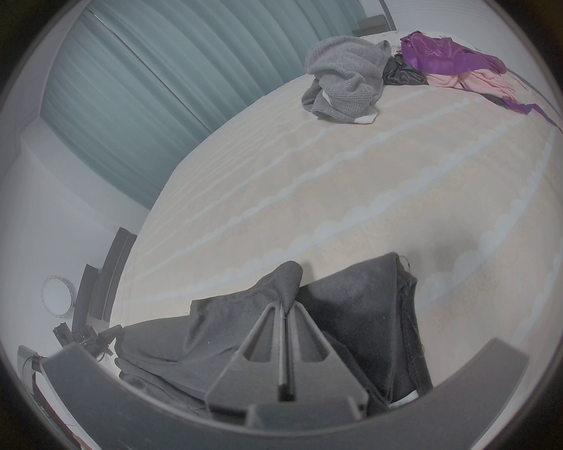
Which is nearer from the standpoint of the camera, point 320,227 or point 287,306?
point 287,306

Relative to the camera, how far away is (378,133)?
0.152 meters

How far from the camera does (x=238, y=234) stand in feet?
0.612

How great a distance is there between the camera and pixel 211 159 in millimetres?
477

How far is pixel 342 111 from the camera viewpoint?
0.587 ft

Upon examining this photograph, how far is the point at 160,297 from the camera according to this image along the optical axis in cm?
22.0

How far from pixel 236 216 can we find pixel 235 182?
8.9 centimetres

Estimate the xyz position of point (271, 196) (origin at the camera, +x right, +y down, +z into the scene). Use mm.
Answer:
(-13, -37, 192)

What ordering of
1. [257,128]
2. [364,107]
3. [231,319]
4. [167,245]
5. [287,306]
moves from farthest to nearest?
[257,128], [167,245], [364,107], [231,319], [287,306]

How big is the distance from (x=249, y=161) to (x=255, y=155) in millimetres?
16

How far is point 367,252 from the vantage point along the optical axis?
0.103 m

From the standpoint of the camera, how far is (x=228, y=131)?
0.611 m

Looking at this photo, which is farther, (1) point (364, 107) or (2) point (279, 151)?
(2) point (279, 151)

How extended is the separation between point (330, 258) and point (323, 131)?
0.199 meters

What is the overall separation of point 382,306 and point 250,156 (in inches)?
12.57

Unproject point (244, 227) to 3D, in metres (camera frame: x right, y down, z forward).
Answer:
(-0.046, 0.003, 0.188)

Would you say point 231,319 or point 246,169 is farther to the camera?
point 246,169

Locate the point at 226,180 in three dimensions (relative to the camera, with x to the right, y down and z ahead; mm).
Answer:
(-112, -93, 297)

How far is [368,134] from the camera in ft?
0.528

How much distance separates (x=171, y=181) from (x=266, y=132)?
30.58 inches

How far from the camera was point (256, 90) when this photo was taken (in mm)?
959

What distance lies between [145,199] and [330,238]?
2.737 metres

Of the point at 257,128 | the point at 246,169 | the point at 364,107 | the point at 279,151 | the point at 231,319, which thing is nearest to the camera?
the point at 231,319
